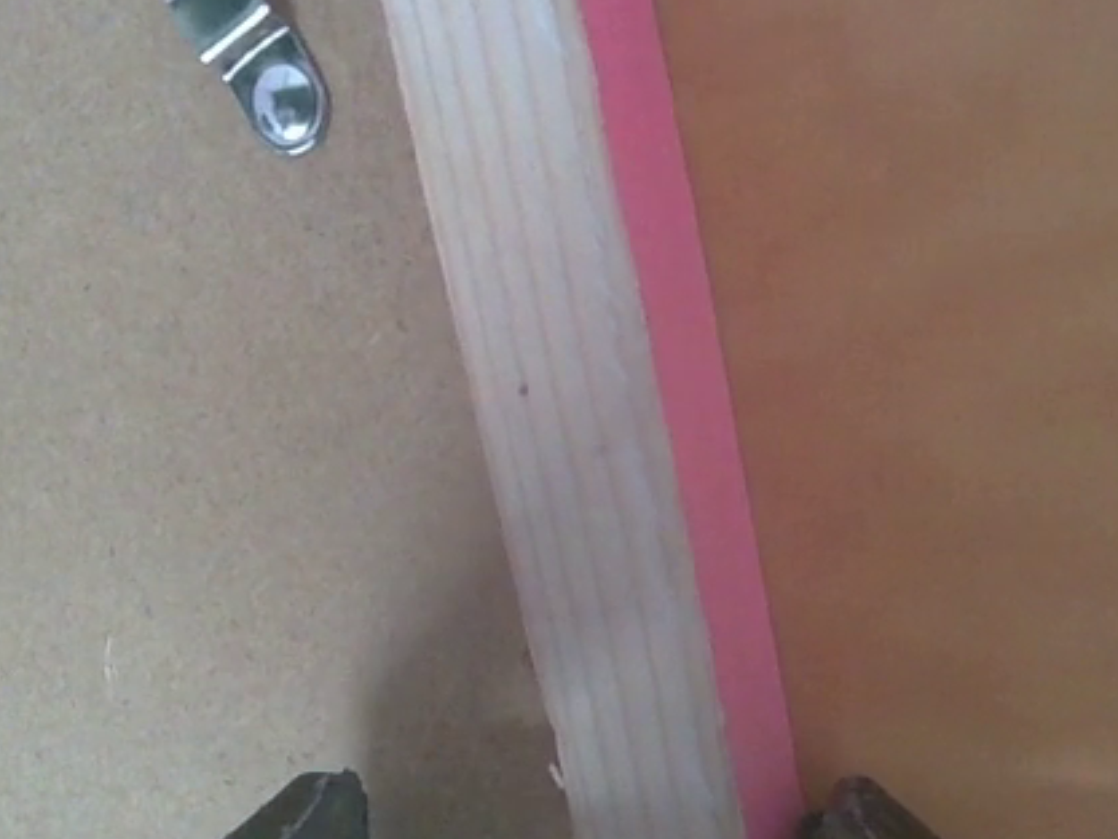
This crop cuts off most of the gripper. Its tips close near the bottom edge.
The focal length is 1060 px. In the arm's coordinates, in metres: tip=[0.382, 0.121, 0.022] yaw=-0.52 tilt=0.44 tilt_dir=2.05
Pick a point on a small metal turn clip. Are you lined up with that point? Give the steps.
Small metal turn clip: at (231, 25)
Where the gripper would land: (586, 832)
Gap right in the picture ≈ -0.036 m
Gap up in the picture ≈ 0.071 m
Picture right, in the arm's axes = (cos(yaw), sin(yaw)) = (cos(-0.52), sin(-0.52)) = (0.868, -0.497)
Picture up, in the arm's axes = (-sin(yaw), cos(yaw)) = (0.497, 0.868)
Move = gap right × picture right + gap up × picture up = -0.036 × (0.868, -0.497) + 0.071 × (0.497, 0.868) = (0.004, 0.080) m
New position = tip + move = (0.382, 0.121) + (0.004, 0.080) = (0.386, 0.201) m
Distance to move = √(0.004² + 0.080²) = 0.080 m
Lined up (within 0.02 m)? 0.080 ≥ 0.02, so no
